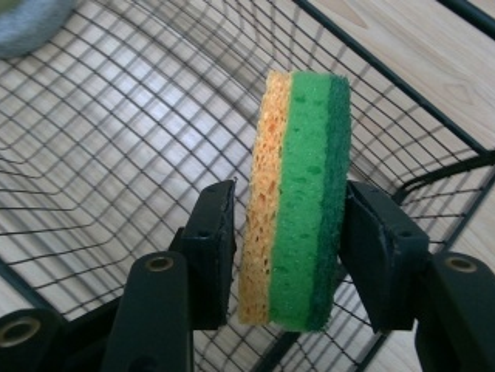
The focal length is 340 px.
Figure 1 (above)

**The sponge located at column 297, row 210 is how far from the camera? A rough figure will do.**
0.08 metres

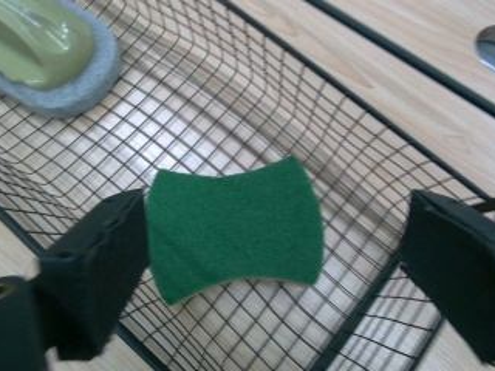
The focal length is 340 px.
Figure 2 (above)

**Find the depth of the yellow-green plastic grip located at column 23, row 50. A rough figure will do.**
0.21 metres

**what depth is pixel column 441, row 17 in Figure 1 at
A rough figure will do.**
0.22 metres

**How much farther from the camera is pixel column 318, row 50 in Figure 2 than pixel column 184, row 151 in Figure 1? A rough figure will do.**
0.06 metres

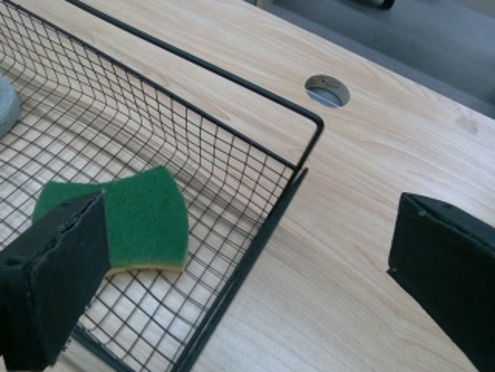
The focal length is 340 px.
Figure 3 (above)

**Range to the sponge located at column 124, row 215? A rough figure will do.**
0.22 metres

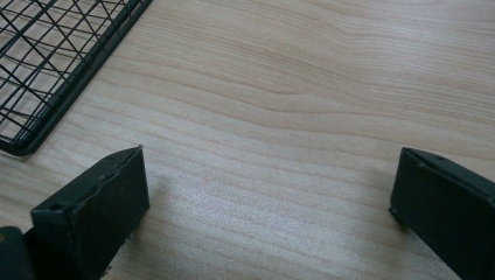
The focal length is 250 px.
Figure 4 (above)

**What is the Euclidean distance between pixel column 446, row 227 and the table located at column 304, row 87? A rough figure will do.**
0.08 metres

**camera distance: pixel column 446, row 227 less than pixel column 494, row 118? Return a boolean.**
true

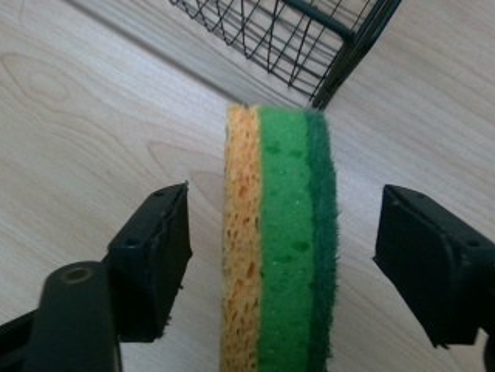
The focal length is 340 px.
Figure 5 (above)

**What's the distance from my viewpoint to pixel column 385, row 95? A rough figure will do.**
0.18 metres

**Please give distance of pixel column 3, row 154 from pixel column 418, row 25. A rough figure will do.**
0.24 metres

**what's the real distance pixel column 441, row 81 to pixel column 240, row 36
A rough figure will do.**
0.11 metres

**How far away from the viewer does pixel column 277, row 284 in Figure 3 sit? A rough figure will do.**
0.25 metres

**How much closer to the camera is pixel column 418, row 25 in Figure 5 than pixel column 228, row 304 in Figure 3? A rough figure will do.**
0.05 metres

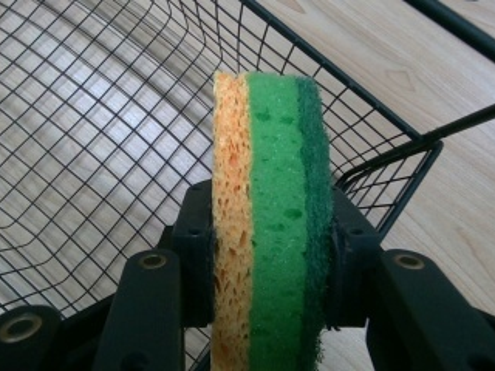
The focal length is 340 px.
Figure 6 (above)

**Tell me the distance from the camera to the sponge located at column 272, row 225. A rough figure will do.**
0.08 metres

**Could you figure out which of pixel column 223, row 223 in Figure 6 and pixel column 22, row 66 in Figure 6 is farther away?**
pixel column 22, row 66 in Figure 6

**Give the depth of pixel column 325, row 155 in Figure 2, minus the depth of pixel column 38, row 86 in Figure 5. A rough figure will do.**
0.05 metres

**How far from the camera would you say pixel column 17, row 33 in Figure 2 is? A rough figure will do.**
0.19 metres

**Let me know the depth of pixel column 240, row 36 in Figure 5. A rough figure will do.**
0.18 metres

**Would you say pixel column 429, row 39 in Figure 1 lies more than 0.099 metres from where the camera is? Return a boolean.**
true

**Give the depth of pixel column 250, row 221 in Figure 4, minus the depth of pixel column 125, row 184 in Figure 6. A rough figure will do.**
-0.09 metres

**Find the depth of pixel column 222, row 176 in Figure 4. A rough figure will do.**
0.10 metres

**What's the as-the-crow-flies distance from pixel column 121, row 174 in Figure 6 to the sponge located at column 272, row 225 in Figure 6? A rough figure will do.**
0.13 metres

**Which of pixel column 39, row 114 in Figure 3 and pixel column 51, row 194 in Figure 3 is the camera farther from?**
pixel column 39, row 114 in Figure 3

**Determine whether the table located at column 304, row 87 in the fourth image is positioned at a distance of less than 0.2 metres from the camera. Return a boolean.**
true

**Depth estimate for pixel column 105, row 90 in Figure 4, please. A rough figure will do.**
0.12 metres

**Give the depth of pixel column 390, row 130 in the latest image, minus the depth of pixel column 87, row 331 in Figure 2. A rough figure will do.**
0.14 metres

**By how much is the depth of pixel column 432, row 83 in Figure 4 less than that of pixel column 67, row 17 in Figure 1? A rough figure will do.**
0.09 metres

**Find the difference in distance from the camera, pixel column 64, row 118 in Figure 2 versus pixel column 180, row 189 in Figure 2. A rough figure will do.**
0.04 metres

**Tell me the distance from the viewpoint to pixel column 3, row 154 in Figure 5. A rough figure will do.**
0.18 metres

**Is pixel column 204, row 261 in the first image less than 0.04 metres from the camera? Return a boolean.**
false

